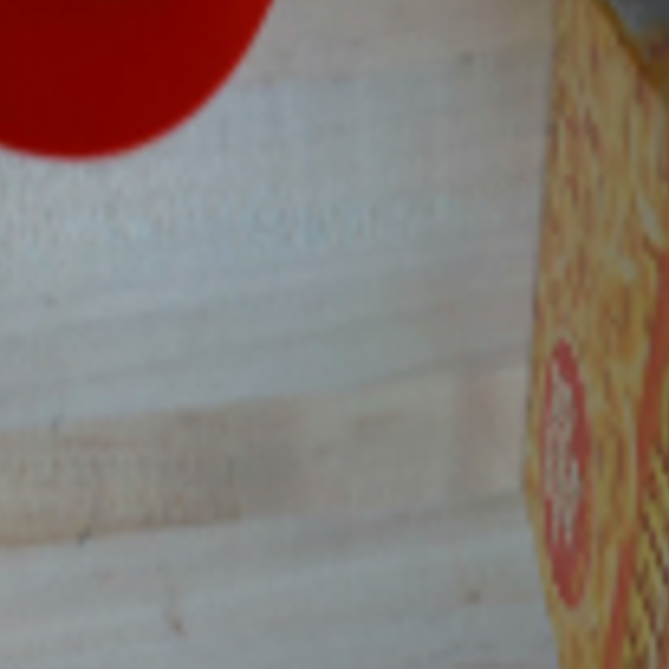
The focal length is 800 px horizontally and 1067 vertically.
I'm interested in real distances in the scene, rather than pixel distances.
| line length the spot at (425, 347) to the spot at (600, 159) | 7.6 centimeters |
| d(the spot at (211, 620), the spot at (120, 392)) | 7.2 centimeters |
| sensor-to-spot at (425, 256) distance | 22.6 centimeters |
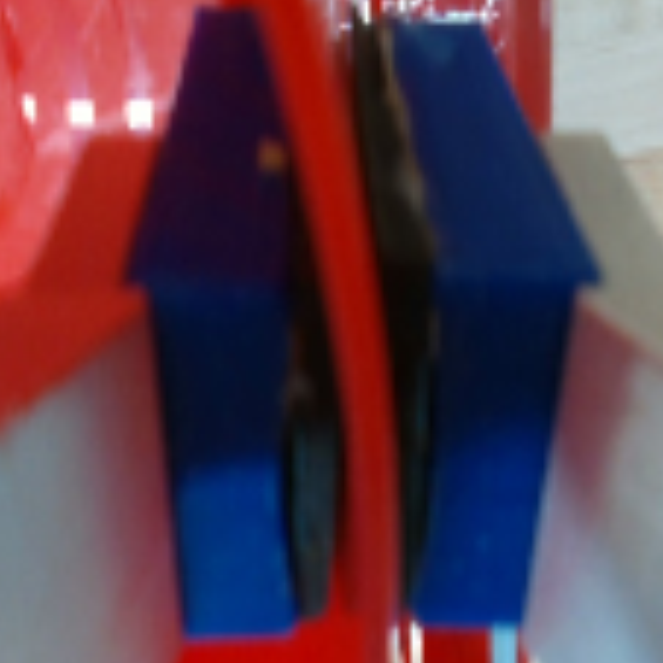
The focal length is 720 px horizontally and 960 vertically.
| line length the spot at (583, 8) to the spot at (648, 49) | 3.0 centimeters |
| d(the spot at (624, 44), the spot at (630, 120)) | 2.4 centimeters |
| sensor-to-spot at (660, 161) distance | 30.5 centimeters |
